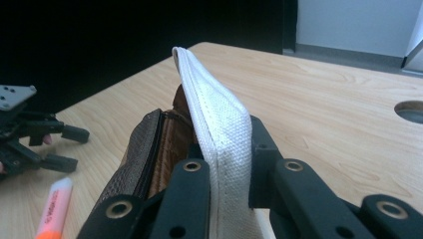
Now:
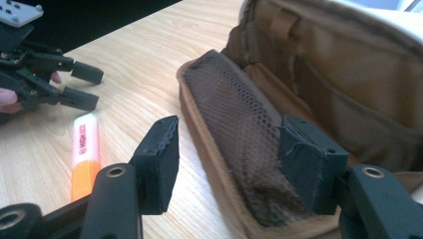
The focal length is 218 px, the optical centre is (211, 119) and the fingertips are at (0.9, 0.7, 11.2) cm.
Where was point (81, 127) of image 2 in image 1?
[54, 193]
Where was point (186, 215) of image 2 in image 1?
out of view
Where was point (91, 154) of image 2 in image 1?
[54, 224]
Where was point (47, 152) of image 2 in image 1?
[24, 215]
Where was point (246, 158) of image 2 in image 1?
out of view
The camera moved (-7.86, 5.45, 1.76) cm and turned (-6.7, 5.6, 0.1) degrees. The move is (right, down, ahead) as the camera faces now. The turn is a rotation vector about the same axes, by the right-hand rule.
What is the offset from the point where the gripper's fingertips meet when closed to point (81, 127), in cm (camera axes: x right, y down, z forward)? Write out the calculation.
Match in image 1: (54, 193)
Lens distortion: small
Without the rotation = (54, 193) rotated by (6.7, -5.6, -0.1) degrees = (25, 170)
Shift in x = 25 - 81 = -56 px
Pixels from centre = 25 - 211 = -186 px
Depth = (focal length · move right - pixels from centre · move ahead) / shift = (218 · (-7.86) - (-186) · 1.76) / (-56) = (-1713.48 - (-327.36)) / (-56) = -1386.12 / (-56) = 24.8 cm
Right of the camera ≈ -14.9 cm
Down from the camera ≈ 1.0 cm
From the fingertips = (right, down, depth) - fingertips = (-14.9, 1.0, 24.8) - (0.9, 0.7, 11.2) = (-15.8, 0.3, 13.6) cm
Between the fingers? no
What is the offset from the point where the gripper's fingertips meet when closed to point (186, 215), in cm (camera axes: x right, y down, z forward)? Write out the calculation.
Match in image 1: out of view, so can't triangulate
Depth ≈ 17.3 cm
Right of the camera = (x - centre x) · depth / focal length = (186 - 211) · 17.3 / 218 = -2.0 cm
Down from the camera = (y - centre y) · depth / focal length = (215 - 119) · 17.3 / 218 = 7.6 cm
From the fingertips = (right, down, depth) - fingertips = (-2.0, 7.6, 17.3) - (0.9, 0.7, 11.2) = (-2.9, 6.9, 6.1) cm
Between the fingers? no
